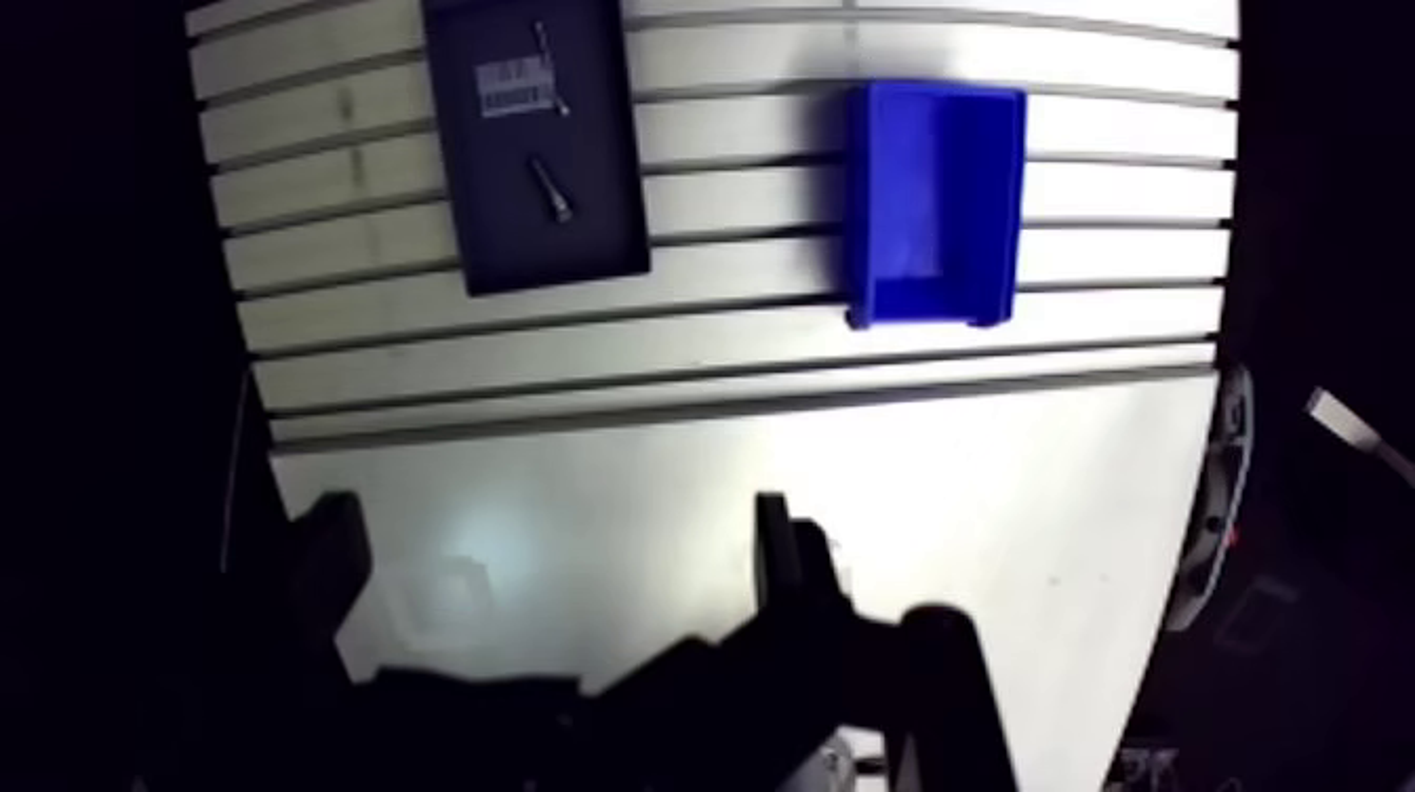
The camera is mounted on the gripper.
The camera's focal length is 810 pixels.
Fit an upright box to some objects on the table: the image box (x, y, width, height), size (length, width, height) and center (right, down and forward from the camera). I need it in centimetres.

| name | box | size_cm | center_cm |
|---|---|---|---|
| blue plastic bin | [844, 80, 181, 249] | [16.1, 11.0, 7.4] | [14.3, -12.6, 50.5] |

